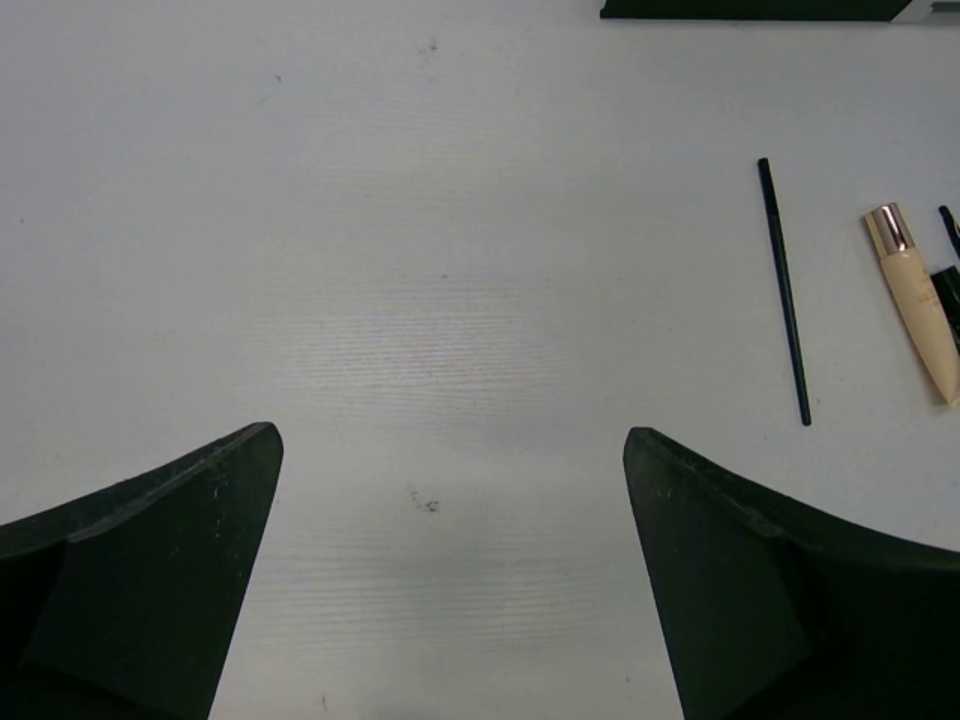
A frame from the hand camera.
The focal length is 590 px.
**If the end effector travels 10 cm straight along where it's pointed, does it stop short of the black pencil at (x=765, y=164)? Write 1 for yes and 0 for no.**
1

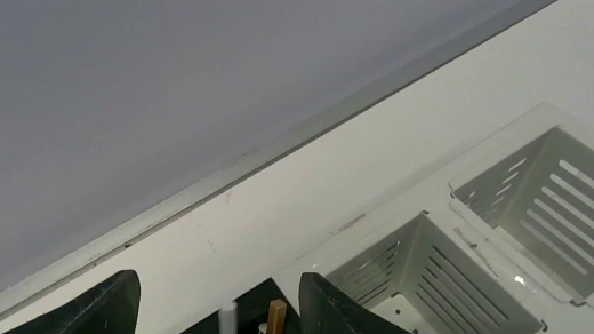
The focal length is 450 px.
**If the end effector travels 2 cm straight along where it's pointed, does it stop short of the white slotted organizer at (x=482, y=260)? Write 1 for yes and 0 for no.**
1

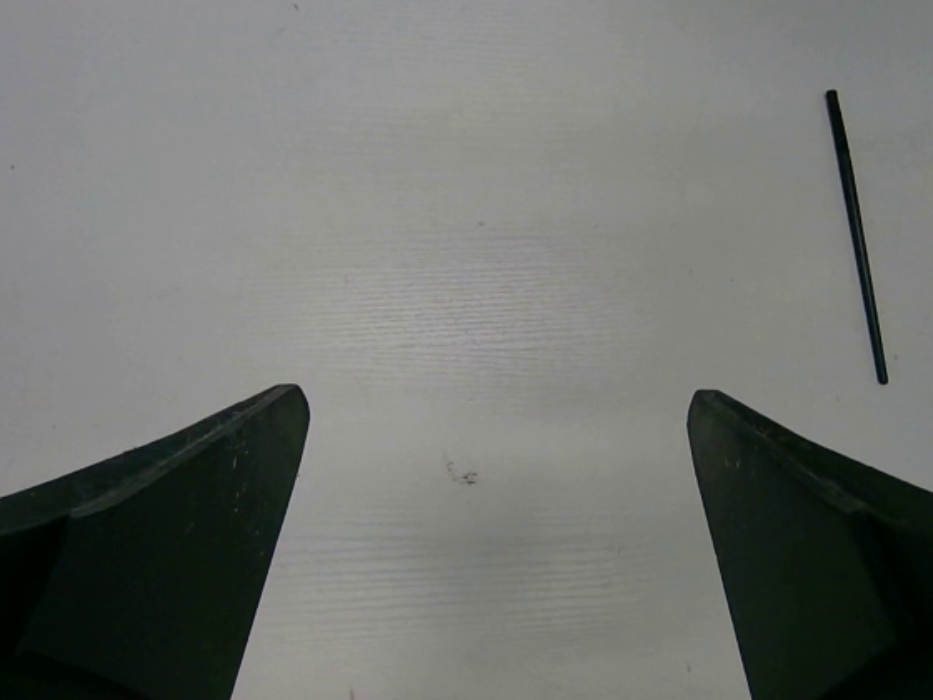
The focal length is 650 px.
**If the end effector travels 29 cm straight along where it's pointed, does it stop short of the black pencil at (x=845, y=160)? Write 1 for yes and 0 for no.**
0

